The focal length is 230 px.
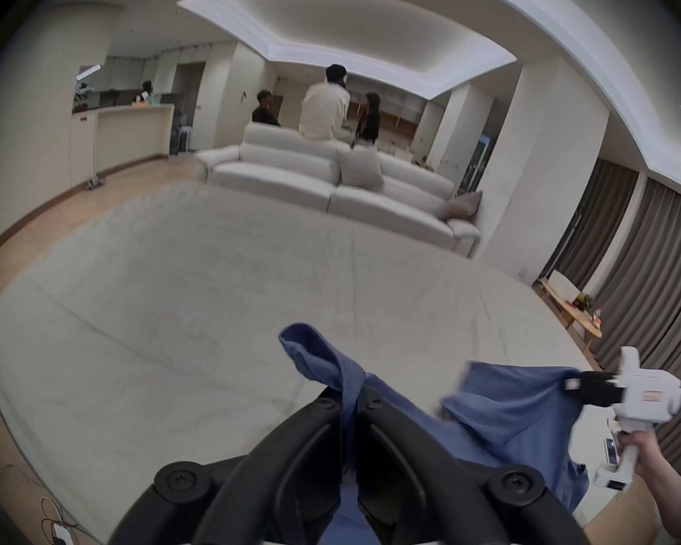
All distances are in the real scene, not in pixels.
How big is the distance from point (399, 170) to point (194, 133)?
167.63 inches

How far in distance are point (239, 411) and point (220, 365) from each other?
0.081 meters

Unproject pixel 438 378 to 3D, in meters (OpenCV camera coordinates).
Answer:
(0.186, 0.200, 0.388)

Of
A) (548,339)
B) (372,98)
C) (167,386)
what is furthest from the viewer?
(372,98)

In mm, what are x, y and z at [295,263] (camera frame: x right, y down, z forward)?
(-114, -24, 592)

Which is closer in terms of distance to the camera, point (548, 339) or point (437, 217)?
point (548, 339)

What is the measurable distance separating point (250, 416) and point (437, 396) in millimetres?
311

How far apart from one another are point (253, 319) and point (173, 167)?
4.012 meters

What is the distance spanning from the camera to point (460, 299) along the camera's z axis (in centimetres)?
66.7

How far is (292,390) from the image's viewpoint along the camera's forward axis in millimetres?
310

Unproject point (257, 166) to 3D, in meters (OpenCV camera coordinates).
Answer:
(-0.849, -1.087, 2.155)

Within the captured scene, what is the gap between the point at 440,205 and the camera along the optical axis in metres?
2.216

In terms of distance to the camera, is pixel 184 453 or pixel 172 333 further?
pixel 172 333

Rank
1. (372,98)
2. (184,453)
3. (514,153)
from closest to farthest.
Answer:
(184,453) → (514,153) → (372,98)

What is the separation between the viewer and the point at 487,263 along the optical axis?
71.60 inches

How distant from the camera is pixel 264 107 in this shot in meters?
2.896

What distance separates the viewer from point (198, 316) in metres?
0.369

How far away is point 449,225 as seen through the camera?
78.64 inches

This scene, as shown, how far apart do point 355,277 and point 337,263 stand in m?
0.074

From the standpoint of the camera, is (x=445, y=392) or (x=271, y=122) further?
(x=271, y=122)

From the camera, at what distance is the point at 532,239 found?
1634mm

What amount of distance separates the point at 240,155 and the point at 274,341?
8.085ft

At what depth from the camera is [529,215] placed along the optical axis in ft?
5.020
